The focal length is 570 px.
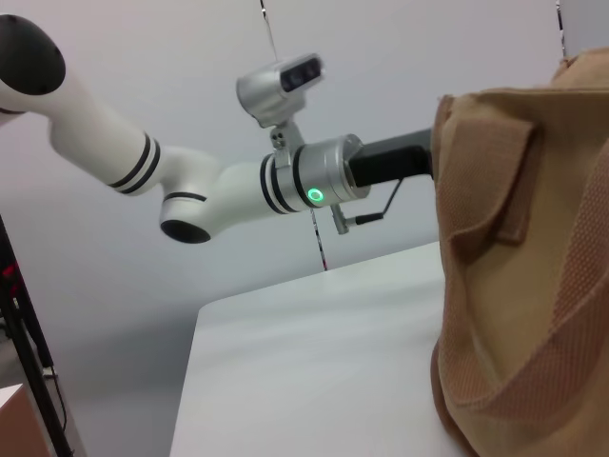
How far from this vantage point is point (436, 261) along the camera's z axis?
30.75 inches

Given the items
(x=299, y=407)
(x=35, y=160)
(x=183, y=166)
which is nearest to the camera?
(x=299, y=407)

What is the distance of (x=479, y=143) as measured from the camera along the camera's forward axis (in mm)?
326

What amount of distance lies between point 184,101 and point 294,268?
0.946 ft

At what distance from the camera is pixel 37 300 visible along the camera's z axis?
32.64 inches

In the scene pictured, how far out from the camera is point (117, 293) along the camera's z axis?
84.1 centimetres

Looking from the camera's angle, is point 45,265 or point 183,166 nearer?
point 183,166

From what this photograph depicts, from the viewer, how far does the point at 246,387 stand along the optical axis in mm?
541

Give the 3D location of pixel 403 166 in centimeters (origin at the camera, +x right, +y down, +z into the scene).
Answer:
(7.8, -5.4, 48.5)

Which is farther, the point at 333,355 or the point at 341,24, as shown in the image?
the point at 341,24

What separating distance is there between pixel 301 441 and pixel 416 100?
1.831 ft

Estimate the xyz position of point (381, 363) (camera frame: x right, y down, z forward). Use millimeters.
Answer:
(64, 121, 526)

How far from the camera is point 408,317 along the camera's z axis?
61.5 cm

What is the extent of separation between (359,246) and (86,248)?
395 mm

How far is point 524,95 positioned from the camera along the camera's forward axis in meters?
0.30

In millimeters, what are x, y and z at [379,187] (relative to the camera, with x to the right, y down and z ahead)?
(102, -64, 858)

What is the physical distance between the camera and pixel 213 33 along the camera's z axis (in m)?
0.80

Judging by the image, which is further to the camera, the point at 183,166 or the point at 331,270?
the point at 331,270

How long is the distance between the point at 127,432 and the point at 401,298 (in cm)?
49.1

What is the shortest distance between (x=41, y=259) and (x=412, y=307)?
1.722 ft

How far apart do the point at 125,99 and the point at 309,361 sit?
18.33 inches

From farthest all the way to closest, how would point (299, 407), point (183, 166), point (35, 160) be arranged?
point (35, 160) > point (183, 166) > point (299, 407)

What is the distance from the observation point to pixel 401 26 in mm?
820
